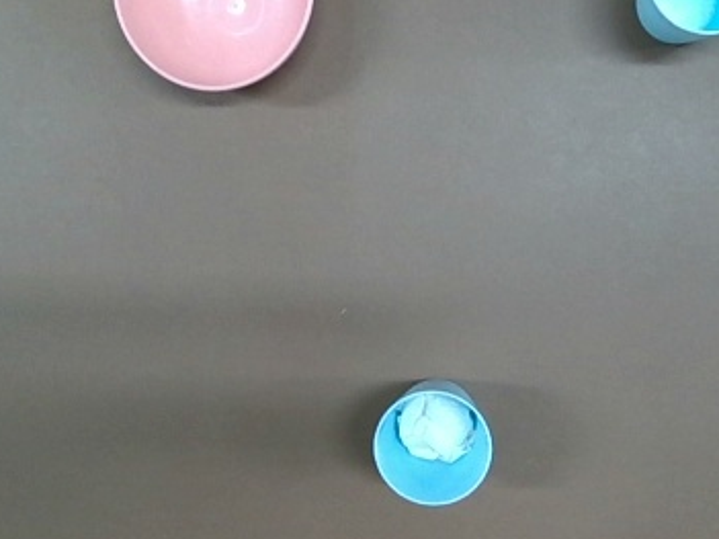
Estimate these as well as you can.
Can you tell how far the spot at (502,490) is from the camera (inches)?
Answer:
23 in
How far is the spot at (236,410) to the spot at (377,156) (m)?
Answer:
0.22 m
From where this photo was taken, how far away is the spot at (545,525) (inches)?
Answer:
23 in
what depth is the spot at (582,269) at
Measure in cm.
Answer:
56 cm
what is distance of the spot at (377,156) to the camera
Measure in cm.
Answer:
58 cm
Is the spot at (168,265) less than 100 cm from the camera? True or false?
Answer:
True
